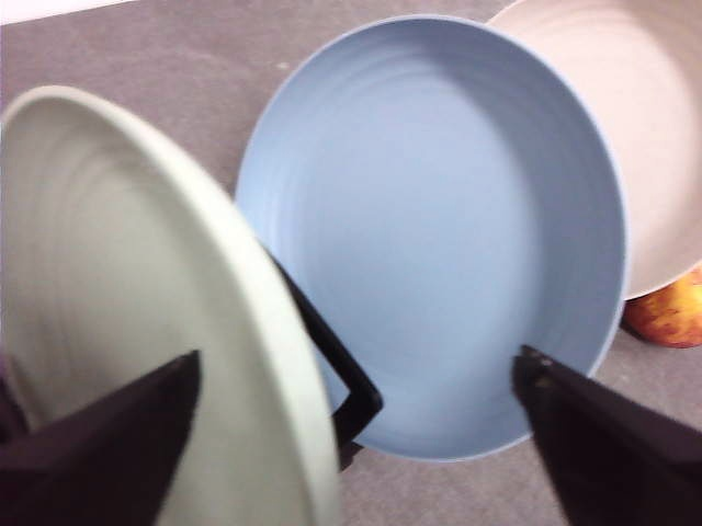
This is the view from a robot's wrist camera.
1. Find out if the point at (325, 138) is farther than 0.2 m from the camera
yes
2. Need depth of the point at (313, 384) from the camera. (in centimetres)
10.9 cm
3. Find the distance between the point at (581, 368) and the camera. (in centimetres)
19.8 cm
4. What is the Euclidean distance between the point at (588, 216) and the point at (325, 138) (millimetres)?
143 mm
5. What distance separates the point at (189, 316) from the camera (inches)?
6.0 in
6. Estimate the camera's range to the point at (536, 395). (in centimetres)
10.1 cm
